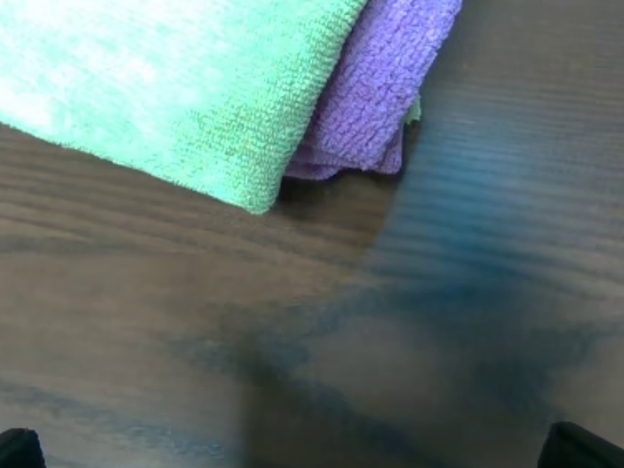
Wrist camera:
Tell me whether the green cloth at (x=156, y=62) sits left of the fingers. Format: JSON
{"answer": true}
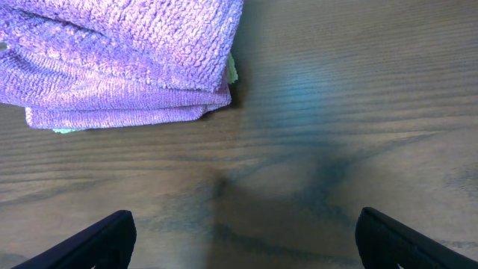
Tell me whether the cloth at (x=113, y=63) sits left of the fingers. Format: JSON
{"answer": true}
